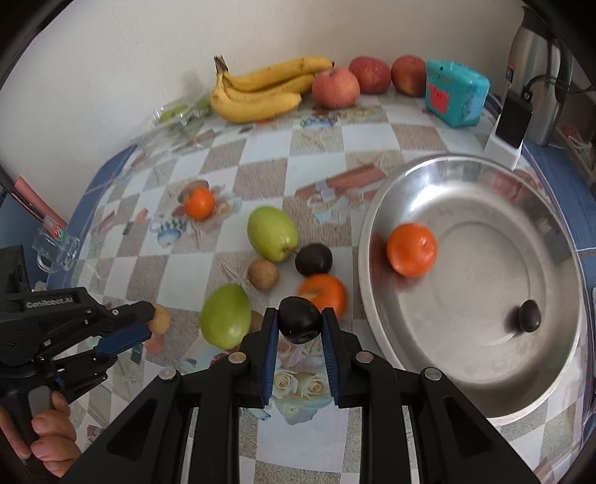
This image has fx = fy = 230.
Operator: How far does the point at (x=364, y=397) lie from the point of view of this shot, in cm? Don't use digits.
Robot: seven centimetres
Operator: Is the point at (x=175, y=110) nearer to the point the photo was taken from than the point at (x=357, y=394)? Reply YES or NO.
Robot: NO
Operator: depth of the point at (x=368, y=349)
Use cm. Don't use digits.
Robot: fifteen centimetres
Operator: depth from camera for the point at (x=368, y=117)
Use cm. Don't use digits.
Robot: twenty-six centimetres
Operator: what is distance of the point at (x=258, y=308) to the camera
Use cm. Don't use digits.
Robot: eighteen centimetres
Operator: Check whether the distance from the camera to the point at (x=477, y=290) is below 30 centimetres. Reply YES or NO.
Robot: YES
Operator: Estimate the true distance between the point at (x=477, y=290) and the point at (x=175, y=110). Use cm. Don't use digits.
Robot: sixty-one centimetres
